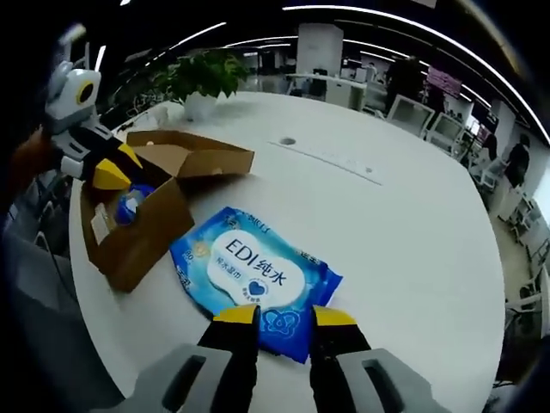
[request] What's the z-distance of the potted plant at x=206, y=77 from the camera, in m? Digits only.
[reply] 0.450
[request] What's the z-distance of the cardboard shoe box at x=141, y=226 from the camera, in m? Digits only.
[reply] 0.170
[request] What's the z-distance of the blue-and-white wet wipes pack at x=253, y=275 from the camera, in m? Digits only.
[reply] 0.173
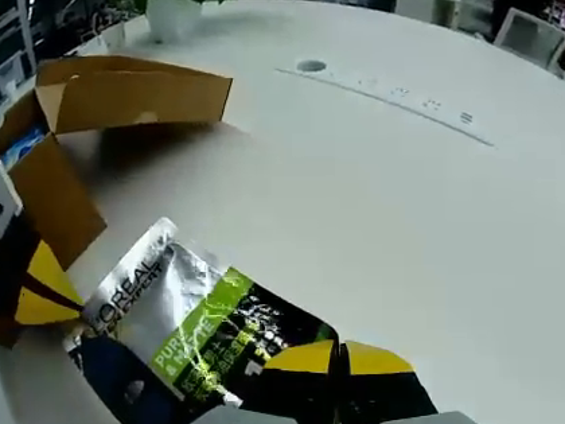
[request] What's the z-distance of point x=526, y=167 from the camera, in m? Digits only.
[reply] 0.199
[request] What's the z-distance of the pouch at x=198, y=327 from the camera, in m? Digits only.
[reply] 0.140
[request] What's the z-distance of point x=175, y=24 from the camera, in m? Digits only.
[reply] 0.535
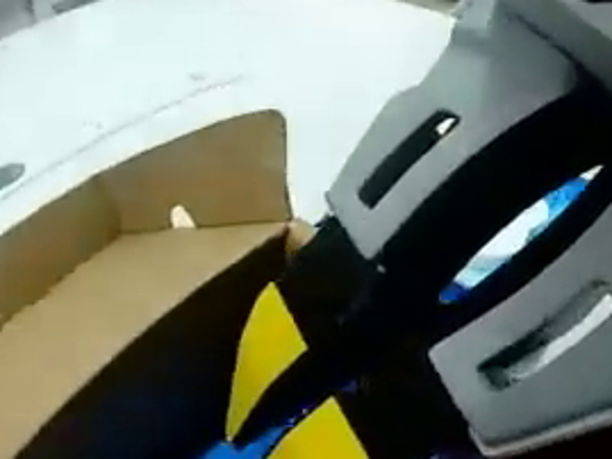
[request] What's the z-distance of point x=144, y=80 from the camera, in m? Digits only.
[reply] 0.474
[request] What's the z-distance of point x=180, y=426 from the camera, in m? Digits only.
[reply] 0.135
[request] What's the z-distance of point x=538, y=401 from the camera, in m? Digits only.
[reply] 0.067
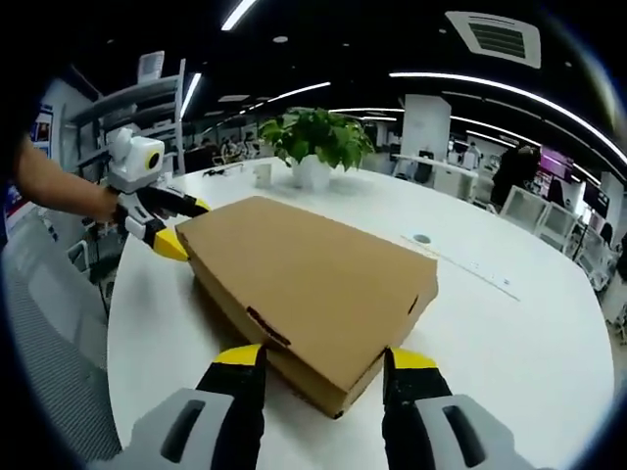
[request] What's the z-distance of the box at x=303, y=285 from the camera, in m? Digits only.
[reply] 0.139
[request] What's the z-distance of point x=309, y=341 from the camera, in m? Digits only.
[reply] 0.100
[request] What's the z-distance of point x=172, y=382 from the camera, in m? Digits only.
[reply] 0.138
